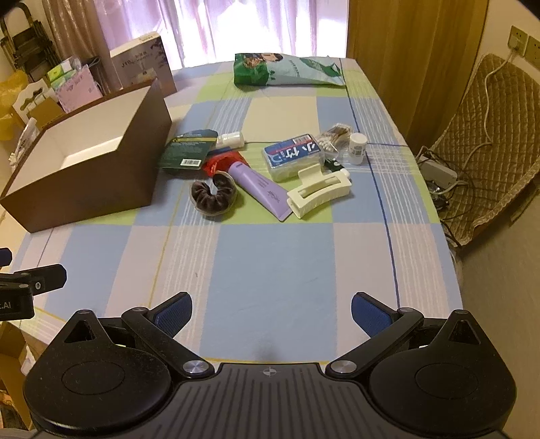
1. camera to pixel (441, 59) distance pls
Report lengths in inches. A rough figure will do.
22 in
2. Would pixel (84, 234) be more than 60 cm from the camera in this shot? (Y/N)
N
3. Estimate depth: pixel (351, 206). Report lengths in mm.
336 mm
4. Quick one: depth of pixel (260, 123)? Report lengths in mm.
458 mm
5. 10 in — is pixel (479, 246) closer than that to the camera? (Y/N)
N
